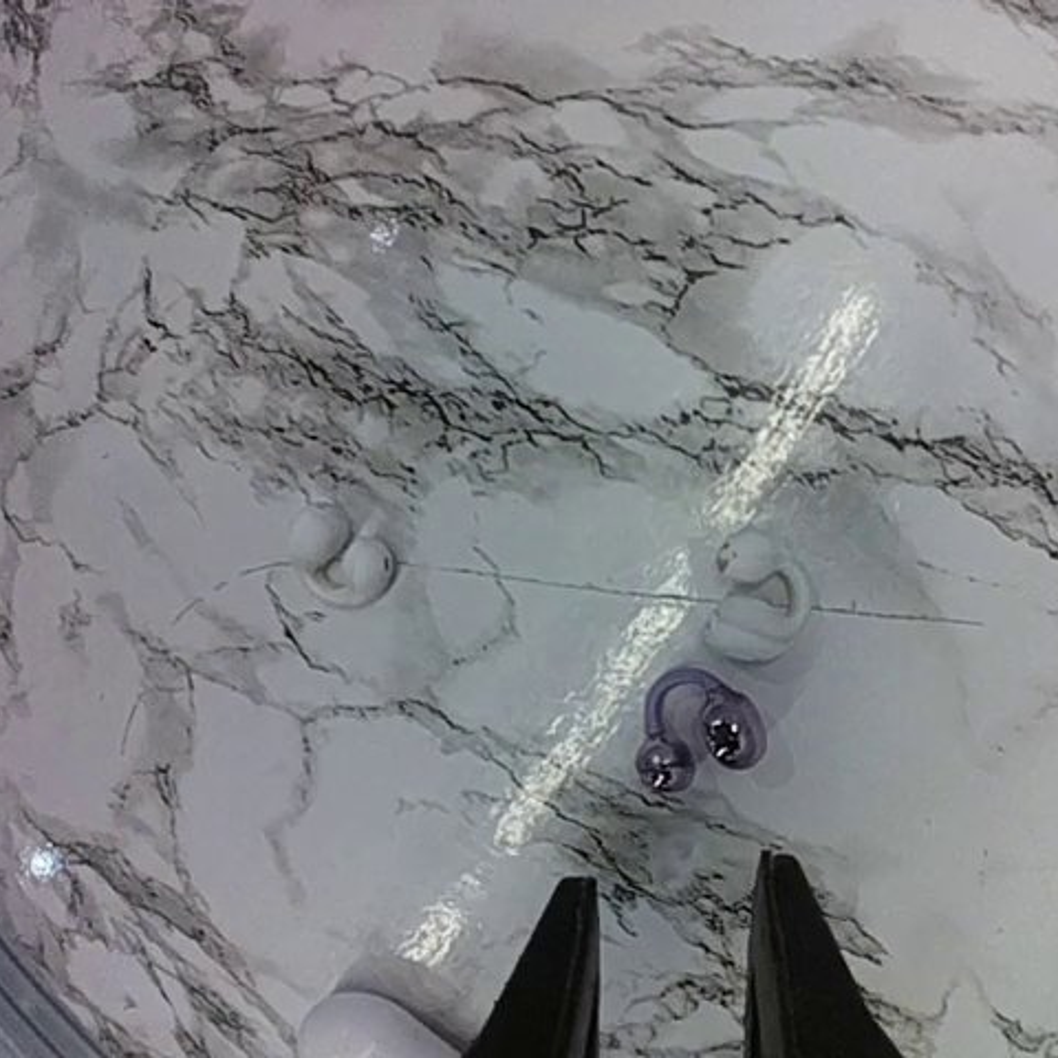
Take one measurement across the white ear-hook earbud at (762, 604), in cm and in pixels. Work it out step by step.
Real size ≈ 2.7 cm
Edge pixels: (752, 660), (773, 543)
Size in the image = sqrt((773 - 752)^2 + (660 - 543)^2) = 119 px
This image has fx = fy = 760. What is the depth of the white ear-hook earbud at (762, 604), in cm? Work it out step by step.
Depth = focal length * real size / size in the image = 760 * 2.7 / 119 = 17.2 cm
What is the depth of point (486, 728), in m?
0.18
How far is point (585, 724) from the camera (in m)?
0.17
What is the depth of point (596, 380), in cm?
17.7
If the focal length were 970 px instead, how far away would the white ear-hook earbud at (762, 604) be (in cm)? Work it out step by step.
Depth = focal length * real size / size in the image = 970 * 2.7 / 119 = 22.0 cm
